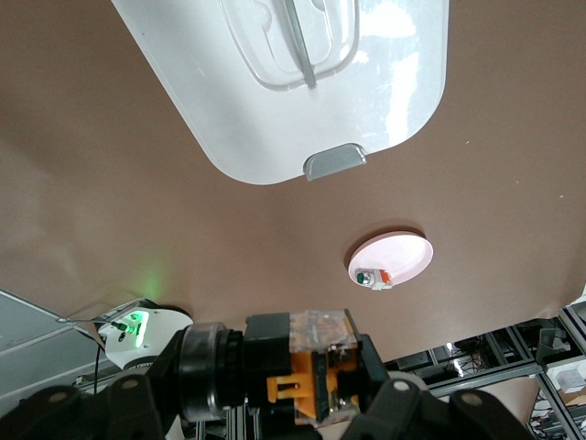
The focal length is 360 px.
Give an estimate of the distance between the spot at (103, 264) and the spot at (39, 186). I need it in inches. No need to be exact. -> 8
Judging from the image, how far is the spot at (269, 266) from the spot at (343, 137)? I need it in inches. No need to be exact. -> 18
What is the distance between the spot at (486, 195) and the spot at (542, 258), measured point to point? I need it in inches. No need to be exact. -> 14
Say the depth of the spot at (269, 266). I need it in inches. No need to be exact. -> 30
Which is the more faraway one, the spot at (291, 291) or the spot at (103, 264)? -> spot at (291, 291)
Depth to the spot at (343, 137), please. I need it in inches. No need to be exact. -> 14
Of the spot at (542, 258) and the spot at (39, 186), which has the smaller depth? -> spot at (39, 186)
